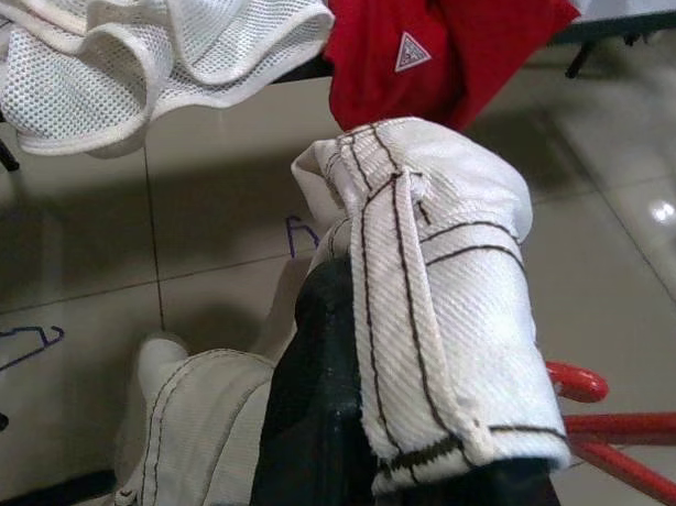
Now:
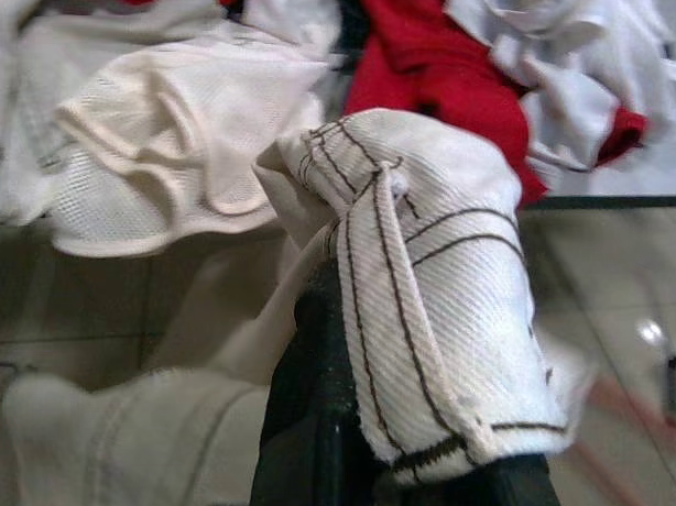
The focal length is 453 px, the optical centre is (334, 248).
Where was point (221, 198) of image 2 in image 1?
[200, 67]
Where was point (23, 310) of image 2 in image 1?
[37, 275]
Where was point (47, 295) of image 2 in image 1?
[57, 257]
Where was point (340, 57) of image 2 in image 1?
out of view
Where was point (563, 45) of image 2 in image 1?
out of view
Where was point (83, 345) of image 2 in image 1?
[103, 300]
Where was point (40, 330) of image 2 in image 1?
[58, 292]
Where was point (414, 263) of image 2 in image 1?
moved
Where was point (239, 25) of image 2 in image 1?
out of view
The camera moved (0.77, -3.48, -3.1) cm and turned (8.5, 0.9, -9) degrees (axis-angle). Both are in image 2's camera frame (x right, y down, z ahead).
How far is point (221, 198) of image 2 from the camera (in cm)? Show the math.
Same point in image 1: (200, 67)
Lens distortion: small
Without the rotation = (200, 67) rotated by (-8.5, -0.9, 9) degrees = (223, 122)
Disparity in y = 122 - 198 = -76 px
Pixels from centre = 122 - 248 = -126 px
Depth = (focal length * move down - pixels from centre * move ahead) / disparity = (453 * (-3.48) - (-126) * (-3.1)) / (-76) = (-1576.44 - 390.6) / (-76) = -1967.04 / (-76) = 25.9 cm
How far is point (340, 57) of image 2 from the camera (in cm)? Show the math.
Same point in image 1: out of view, so can't triangulate
Estimated depth ~ 35.1 cm
